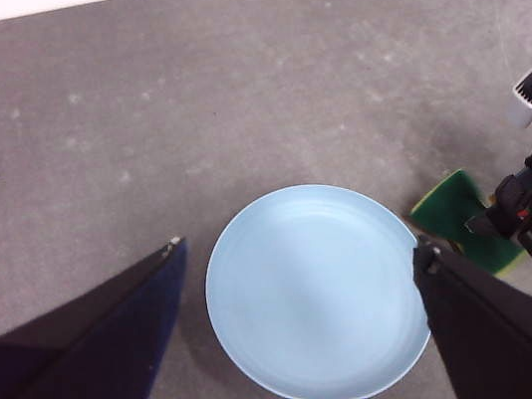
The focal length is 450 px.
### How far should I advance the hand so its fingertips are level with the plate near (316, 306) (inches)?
8.7

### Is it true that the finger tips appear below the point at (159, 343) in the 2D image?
no

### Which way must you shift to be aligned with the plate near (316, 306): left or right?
right

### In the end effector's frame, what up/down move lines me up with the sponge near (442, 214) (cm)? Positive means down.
14.2

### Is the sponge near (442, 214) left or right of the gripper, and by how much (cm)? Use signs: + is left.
-14.6

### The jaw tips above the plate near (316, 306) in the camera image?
yes

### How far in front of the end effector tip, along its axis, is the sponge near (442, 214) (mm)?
302

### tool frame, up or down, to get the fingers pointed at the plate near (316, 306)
down

